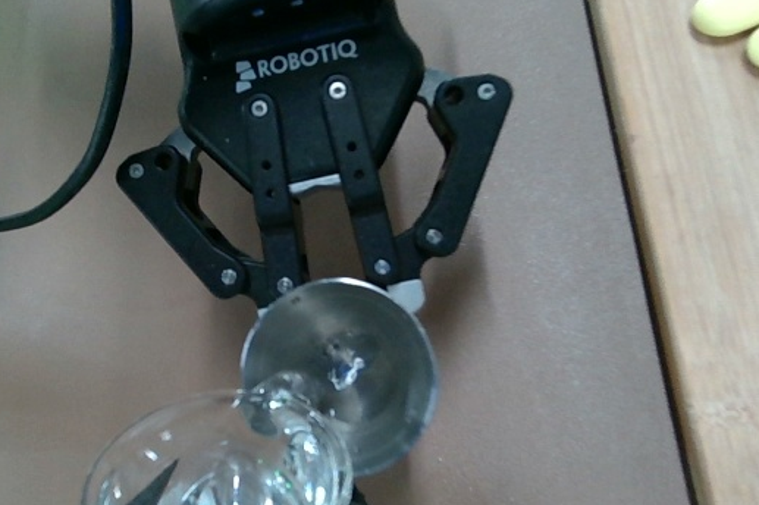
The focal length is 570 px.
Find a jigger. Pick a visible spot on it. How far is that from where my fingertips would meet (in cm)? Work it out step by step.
Where the fingertips would meet: pixel (258, 485), depth ≈ 16.4 cm
Jigger: pixel (339, 363), depth ≈ 14.9 cm
Forward = object depth − fingertip depth = 14.9 − 16.4 = -1.5 cm
Right of the fingertips ≈ 2.2 cm
Down from the fingertips ≈ -3.8 cm
Distance = √(forward² + right² + down²) = √((-1.5)² + 2.2² + (-3.8)²) = 4.6 cm
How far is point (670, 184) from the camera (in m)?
0.22
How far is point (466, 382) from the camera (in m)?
0.24
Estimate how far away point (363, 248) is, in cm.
16.6
